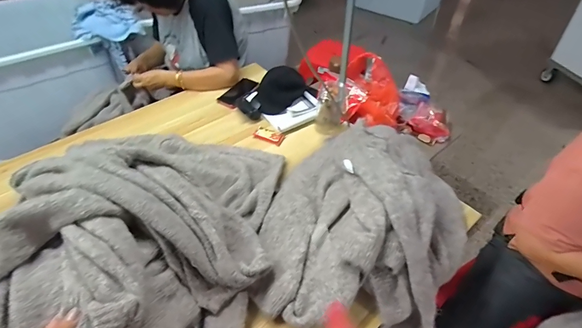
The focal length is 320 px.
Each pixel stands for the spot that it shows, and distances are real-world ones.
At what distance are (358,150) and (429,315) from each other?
394 mm

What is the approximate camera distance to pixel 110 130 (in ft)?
3.355

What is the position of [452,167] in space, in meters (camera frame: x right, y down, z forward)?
(0.950, 0.018, 1.862)

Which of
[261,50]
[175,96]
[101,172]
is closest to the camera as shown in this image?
[101,172]

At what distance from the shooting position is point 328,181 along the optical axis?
0.812m

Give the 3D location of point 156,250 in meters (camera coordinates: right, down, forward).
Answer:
(-0.252, 0.161, 0.593)

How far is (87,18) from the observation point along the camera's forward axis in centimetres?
123.4

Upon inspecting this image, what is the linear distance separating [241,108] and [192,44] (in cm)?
39.8

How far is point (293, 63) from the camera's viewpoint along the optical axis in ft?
6.754

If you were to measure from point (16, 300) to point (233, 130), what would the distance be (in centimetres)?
67.2

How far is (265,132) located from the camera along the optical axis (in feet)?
3.295

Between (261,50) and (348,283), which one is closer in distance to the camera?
(348,283)

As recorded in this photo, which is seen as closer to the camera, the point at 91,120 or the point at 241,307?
the point at 241,307

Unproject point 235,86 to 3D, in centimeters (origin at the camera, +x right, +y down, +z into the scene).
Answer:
(-20.7, -29.1, 119.1)

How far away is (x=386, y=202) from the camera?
66.5 cm

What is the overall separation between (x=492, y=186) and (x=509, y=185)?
98mm

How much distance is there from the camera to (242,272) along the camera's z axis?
602mm

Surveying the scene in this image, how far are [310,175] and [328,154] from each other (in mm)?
78

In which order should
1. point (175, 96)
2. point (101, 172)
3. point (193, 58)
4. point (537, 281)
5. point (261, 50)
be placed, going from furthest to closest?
point (261, 50) > point (193, 58) > point (175, 96) > point (537, 281) > point (101, 172)

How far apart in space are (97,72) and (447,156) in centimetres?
189.0

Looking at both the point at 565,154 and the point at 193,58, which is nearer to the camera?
the point at 565,154

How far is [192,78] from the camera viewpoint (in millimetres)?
1132

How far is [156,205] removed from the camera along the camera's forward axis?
597 mm
